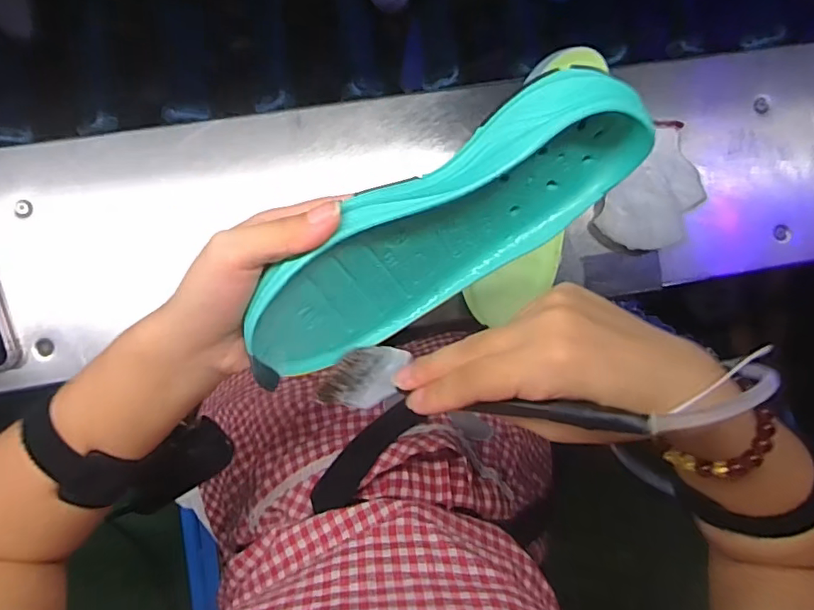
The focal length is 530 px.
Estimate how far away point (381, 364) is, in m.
0.246
